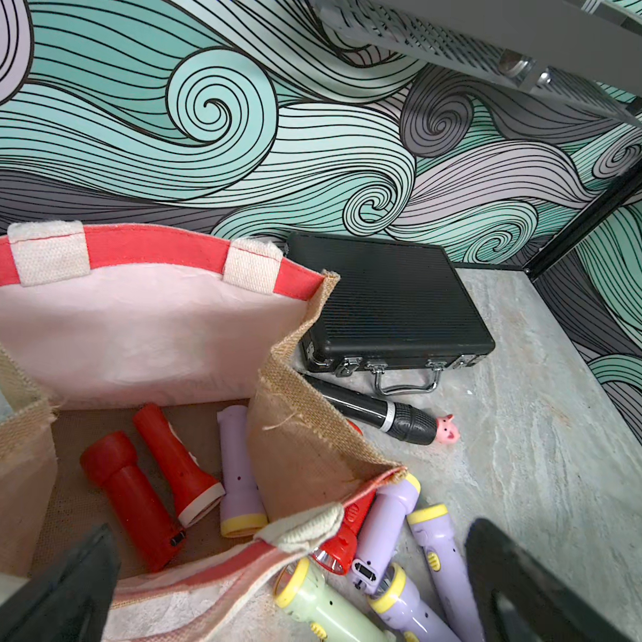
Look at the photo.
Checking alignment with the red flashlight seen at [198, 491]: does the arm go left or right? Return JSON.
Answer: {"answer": "left"}
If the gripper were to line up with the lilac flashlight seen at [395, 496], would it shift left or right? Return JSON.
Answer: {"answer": "right"}
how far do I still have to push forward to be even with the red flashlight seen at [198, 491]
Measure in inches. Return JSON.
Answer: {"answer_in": 6.9}
